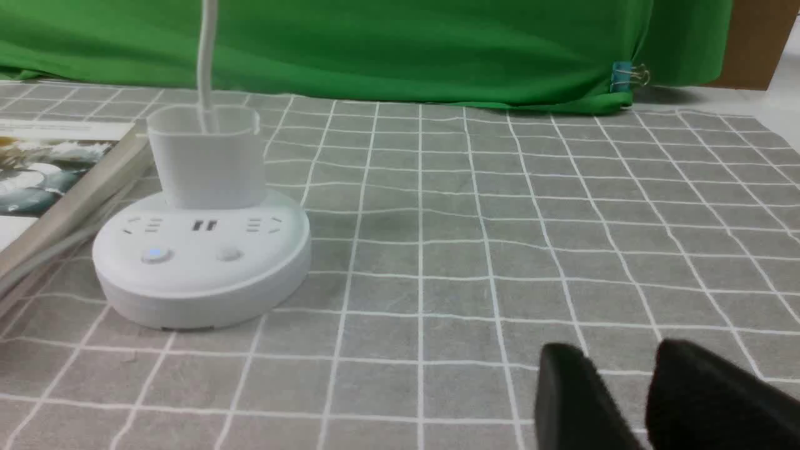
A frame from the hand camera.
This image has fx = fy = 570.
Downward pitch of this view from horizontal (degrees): 34 degrees
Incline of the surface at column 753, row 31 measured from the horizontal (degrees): 88 degrees
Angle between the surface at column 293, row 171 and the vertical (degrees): 90 degrees
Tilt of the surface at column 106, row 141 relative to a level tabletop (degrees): 3 degrees
